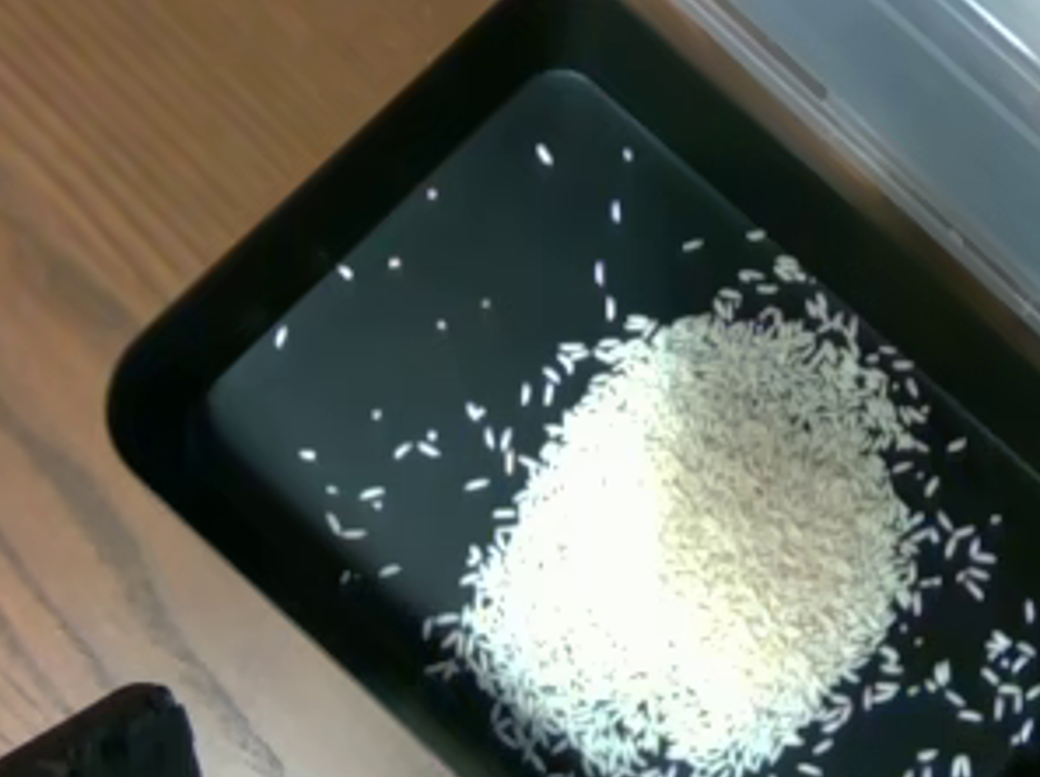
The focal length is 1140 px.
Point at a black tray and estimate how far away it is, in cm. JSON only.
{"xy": [292, 348], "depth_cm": 33.6}
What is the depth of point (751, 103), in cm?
37.0
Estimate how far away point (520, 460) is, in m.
0.336
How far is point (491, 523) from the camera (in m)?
0.331
